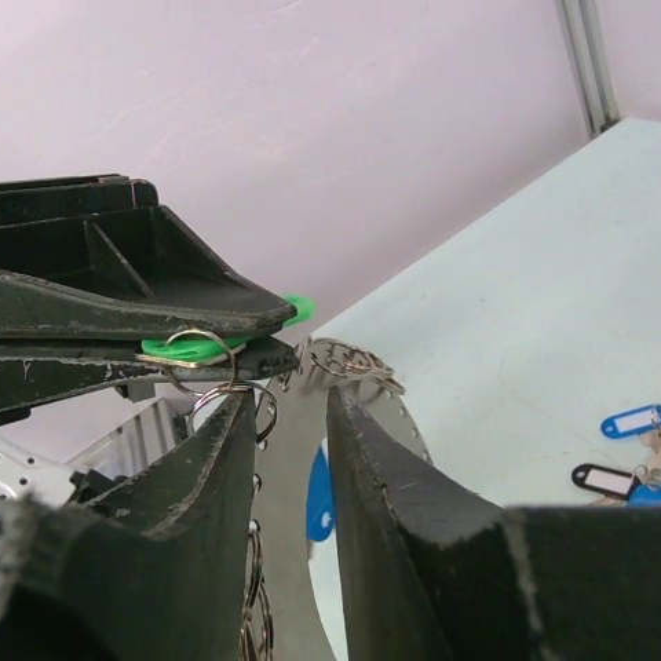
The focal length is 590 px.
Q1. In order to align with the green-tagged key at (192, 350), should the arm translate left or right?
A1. Left.

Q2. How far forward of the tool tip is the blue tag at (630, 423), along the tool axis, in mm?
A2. 153 millimetres.

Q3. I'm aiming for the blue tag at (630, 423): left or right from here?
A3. Right.

